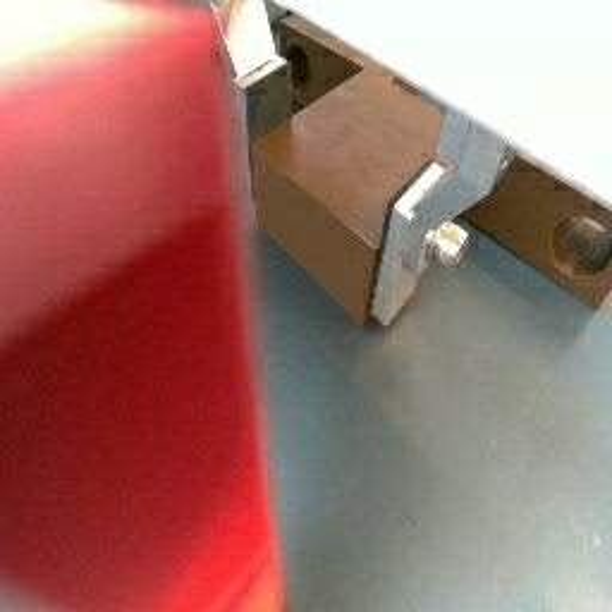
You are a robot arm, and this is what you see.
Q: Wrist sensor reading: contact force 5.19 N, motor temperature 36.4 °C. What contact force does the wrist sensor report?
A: The wrist sensor reports a contact force of 5.19 N.
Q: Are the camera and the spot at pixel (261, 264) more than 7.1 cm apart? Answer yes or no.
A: Yes
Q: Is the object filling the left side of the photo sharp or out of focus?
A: It is out of focus.
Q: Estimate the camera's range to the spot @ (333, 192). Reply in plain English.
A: Its depth is about 13.4 cm.
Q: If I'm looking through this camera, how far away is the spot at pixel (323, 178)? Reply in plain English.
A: 14.0 cm or so.
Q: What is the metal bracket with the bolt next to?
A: It is next to the brown block, against its right side.
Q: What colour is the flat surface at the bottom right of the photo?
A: It is a bluish grey.
